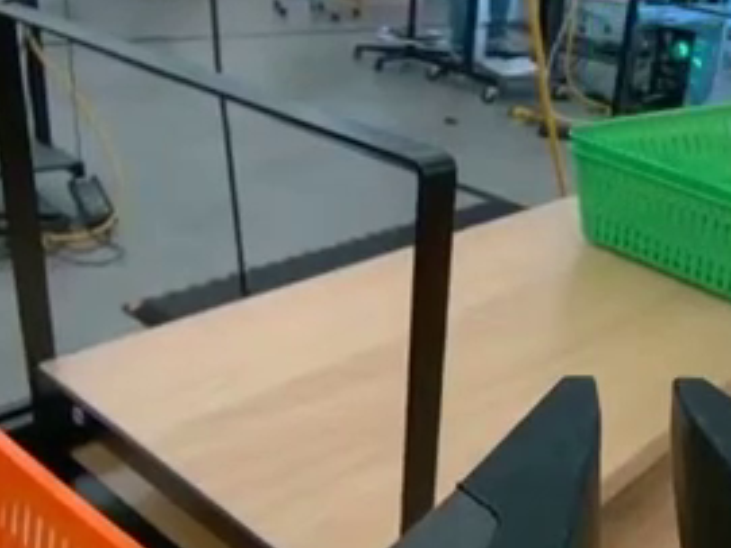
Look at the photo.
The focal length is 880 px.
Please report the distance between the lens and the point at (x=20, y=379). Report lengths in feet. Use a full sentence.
The estimated depth of the point at (x=20, y=379) from the camera is 6.8 feet.
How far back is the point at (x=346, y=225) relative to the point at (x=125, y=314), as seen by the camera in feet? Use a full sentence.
The offset in depth of the point at (x=346, y=225) relative to the point at (x=125, y=314) is 2.2 feet.
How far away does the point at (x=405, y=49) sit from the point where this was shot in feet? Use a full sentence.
The distance between the camera and the point at (x=405, y=49) comes out to 15.9 feet.
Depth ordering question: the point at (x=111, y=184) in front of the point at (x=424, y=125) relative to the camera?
yes
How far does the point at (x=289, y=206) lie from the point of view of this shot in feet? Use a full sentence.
The distance between the camera and the point at (x=289, y=206) comes out to 10.4 feet.
